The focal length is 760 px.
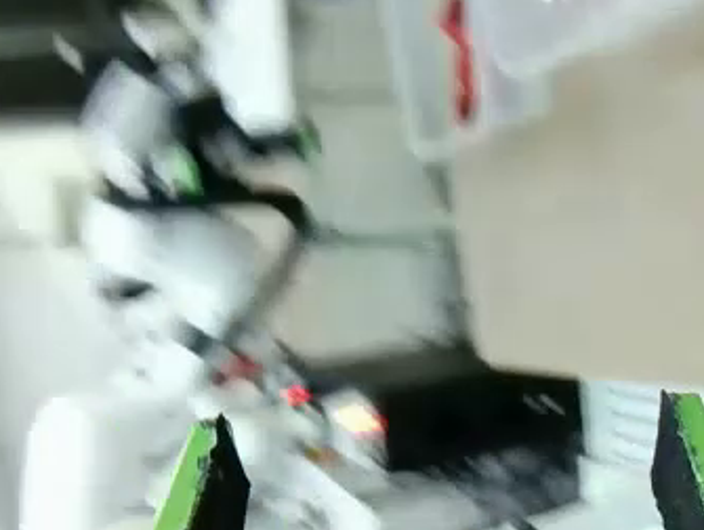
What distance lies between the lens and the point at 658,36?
2.049 ft

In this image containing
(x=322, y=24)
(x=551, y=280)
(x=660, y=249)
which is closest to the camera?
(x=660, y=249)

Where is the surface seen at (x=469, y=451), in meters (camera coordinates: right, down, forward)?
(0.334, 0.539, 2.145)

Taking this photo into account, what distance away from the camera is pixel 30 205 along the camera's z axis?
10.778ft

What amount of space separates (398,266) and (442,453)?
0.936 meters

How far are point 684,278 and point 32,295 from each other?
3.008 meters

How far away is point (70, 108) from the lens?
3339 millimetres

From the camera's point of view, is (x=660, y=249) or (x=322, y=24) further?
(x=322, y=24)

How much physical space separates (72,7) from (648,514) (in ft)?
10.931

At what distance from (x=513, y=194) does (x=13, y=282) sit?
2756 millimetres

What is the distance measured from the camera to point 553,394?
2210 mm

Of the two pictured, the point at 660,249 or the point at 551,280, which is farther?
the point at 551,280

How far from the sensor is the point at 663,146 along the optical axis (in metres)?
0.642

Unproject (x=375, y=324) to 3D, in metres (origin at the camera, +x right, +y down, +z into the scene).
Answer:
(0.085, 0.224, 2.845)

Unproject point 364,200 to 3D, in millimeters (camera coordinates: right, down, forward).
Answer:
(46, -241, 2874)

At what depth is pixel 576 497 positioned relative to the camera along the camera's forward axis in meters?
2.304

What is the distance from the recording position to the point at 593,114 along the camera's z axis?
73.4 centimetres

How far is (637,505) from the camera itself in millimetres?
918

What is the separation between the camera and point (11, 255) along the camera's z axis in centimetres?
309.4

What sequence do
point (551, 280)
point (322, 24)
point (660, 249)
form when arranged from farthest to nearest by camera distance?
point (322, 24), point (551, 280), point (660, 249)

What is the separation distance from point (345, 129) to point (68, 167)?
1.371 m

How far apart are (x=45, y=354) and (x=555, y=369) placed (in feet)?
9.139
